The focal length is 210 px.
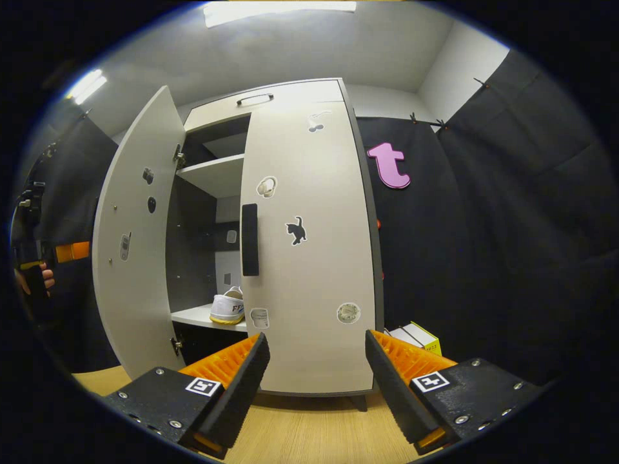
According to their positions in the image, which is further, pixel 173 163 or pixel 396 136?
pixel 396 136

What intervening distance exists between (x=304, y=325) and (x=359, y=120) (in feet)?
3.79

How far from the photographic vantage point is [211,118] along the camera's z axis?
49.4 cm

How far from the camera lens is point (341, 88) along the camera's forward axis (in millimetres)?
472

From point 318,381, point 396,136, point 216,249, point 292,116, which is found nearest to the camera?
point 318,381

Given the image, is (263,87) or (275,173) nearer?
(275,173)

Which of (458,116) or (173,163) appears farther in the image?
(458,116)

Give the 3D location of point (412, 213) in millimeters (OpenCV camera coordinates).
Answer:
(450, -94, 824)

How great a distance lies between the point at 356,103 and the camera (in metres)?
1.52

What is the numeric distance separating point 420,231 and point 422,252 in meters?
0.10

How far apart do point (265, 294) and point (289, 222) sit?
0.523 ft

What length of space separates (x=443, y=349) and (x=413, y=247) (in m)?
0.59

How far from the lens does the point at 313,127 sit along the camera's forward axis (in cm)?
42.8

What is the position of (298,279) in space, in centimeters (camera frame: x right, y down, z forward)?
(-1.9, 9.7, 36.5)

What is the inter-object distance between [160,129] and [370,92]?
6.607 feet

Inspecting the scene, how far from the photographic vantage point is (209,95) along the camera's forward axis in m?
1.58

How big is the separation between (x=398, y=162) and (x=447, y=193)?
11.78 inches

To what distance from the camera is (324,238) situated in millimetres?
374

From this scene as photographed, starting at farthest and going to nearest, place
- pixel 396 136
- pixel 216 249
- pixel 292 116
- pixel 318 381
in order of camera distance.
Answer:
pixel 396 136
pixel 216 249
pixel 292 116
pixel 318 381

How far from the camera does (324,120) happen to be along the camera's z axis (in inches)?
16.97

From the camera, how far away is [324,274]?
1.187 feet

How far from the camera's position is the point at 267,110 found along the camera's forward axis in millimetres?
471

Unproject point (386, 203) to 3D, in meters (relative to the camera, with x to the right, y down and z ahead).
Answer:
(0.333, -0.142, 0.844)
